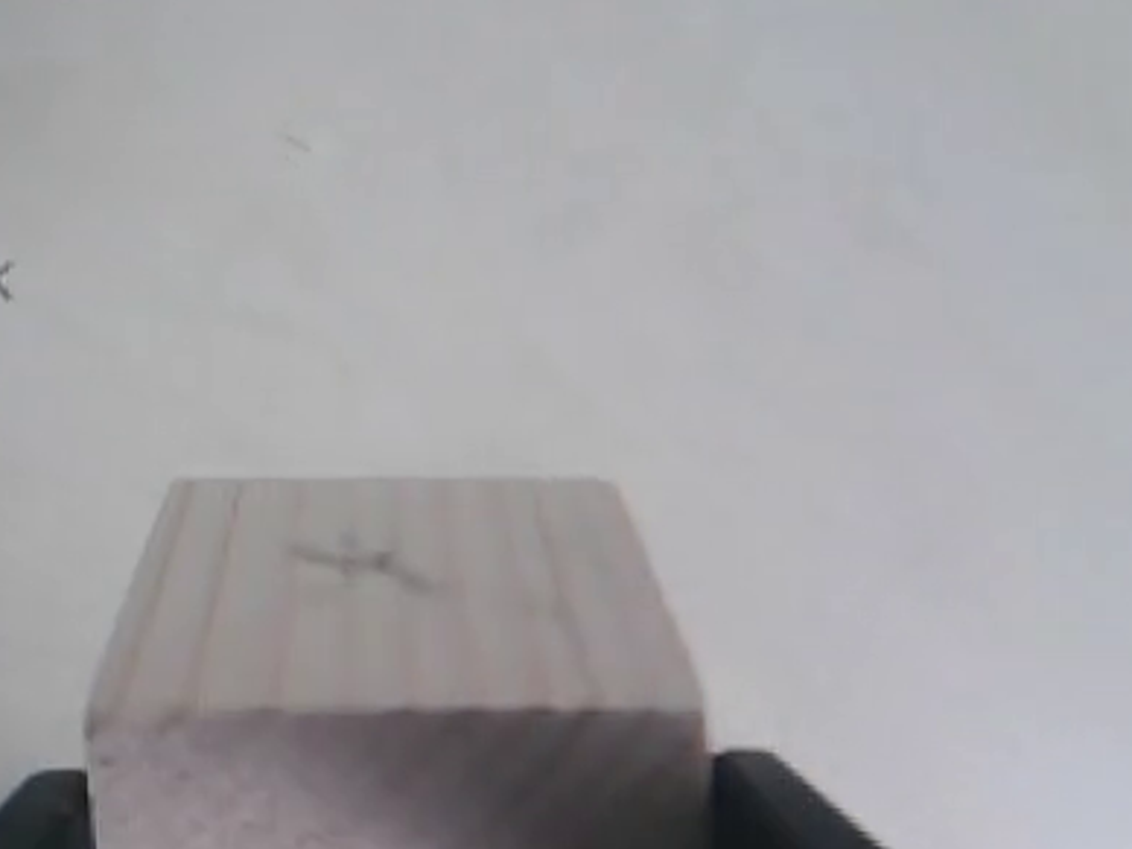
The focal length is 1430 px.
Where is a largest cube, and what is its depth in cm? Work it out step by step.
Position in the image: (398, 760)
Opposite edges: (97, 837), (701, 837)
Size in the image = 701 - 97 = 604 px
True size: about 4.6 cm
Depth = focal length * true size / size in the image = 1430 * 4.6 / 604 = 10.9 cm
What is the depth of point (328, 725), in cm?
10.7
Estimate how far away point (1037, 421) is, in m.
0.277
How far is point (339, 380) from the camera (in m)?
0.270
